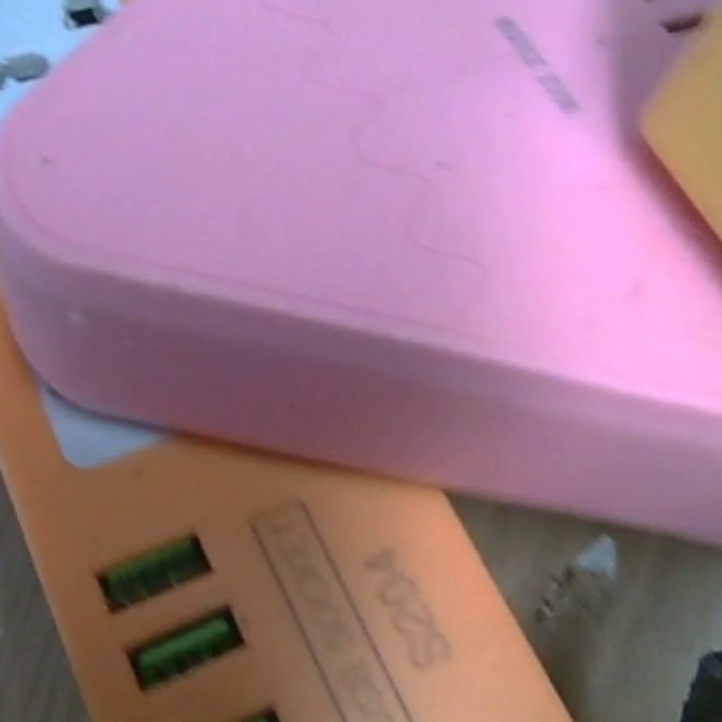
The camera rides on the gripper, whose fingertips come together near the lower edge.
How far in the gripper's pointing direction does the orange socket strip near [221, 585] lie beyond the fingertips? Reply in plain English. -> The approach depth from the fingertips to the orange socket strip near [221, 585] is about 0.3 in.
